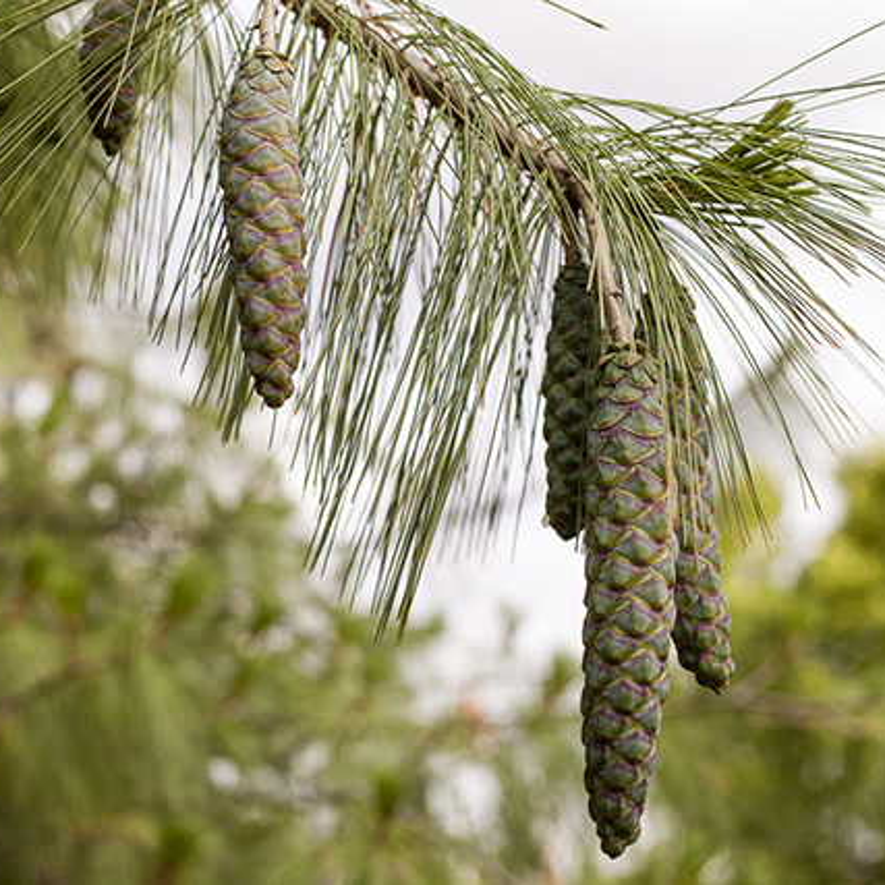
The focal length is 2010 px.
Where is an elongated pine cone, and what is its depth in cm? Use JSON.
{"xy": [626, 593], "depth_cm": 79.2}
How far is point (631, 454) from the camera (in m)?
0.822
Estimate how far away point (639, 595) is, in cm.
79.1
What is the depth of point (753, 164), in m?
0.976
